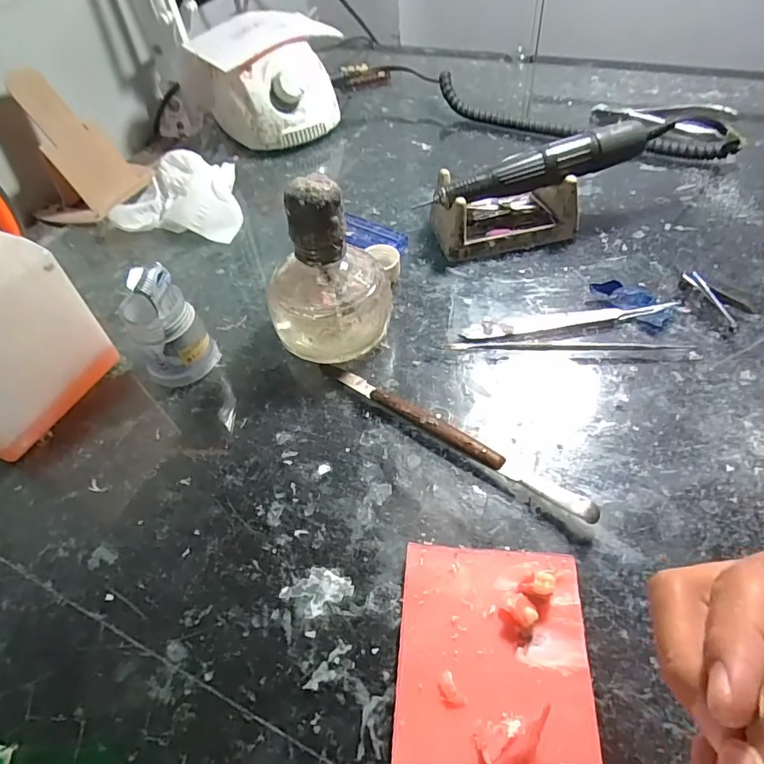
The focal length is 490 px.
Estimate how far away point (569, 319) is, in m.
0.312
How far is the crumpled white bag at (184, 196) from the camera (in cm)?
42.4
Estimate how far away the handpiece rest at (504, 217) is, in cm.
36.5
